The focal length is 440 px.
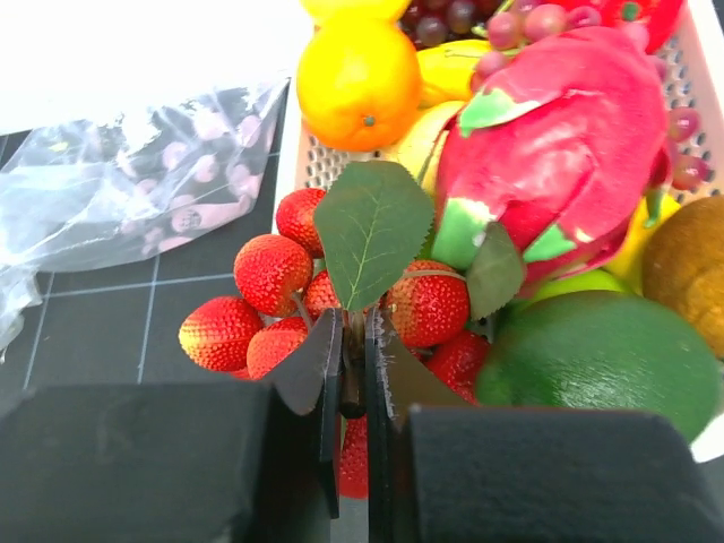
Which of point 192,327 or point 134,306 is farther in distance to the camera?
point 134,306

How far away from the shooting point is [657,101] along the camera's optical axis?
17.0cm

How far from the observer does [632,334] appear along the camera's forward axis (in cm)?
14.6

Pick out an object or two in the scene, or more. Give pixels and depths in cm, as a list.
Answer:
- brown fruit (690, 260): 17.5 cm
- pink dragon fruit (554, 146): 16.3 cm
- white basket (692, 79): 23.4 cm
- green round fruit (605, 351): 14.5 cm

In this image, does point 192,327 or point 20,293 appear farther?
point 20,293

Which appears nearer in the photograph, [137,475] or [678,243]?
[137,475]

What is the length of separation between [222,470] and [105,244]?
30.4 centimetres

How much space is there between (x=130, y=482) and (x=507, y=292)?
5.88 inches

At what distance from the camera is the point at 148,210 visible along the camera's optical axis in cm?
27.7

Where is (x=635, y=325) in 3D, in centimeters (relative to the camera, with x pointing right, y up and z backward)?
(9.1, -1.8, -14.8)

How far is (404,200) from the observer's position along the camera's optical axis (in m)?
0.146

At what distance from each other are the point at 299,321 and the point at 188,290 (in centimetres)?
18.8

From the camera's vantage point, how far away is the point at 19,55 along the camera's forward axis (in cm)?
40.4

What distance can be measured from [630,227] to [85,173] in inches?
11.61

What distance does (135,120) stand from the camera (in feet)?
1.194

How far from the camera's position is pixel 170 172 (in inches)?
13.27

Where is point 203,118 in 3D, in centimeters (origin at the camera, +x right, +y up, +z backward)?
(-13.4, 12.7, -36.8)

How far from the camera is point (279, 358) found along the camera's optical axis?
0.184 metres
